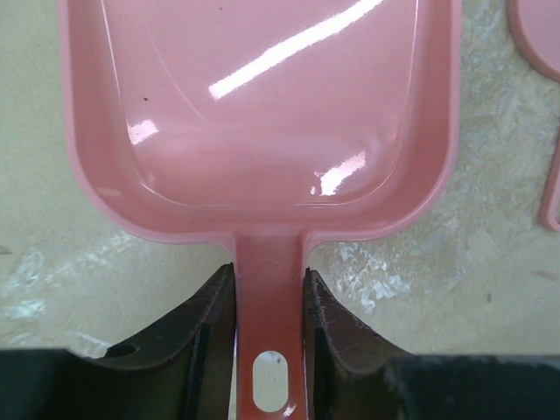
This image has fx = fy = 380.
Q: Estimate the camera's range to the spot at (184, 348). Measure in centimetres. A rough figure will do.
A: Close to 7 cm.
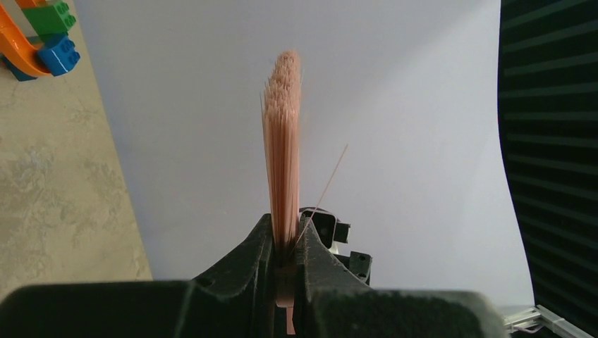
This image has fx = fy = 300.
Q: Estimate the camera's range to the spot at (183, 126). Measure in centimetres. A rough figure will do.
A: Close to 62 cm.
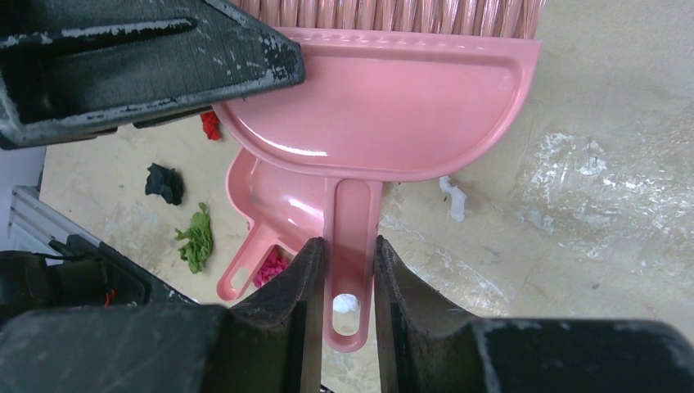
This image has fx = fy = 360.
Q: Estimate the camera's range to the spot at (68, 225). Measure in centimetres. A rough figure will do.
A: Close to 56 cm.
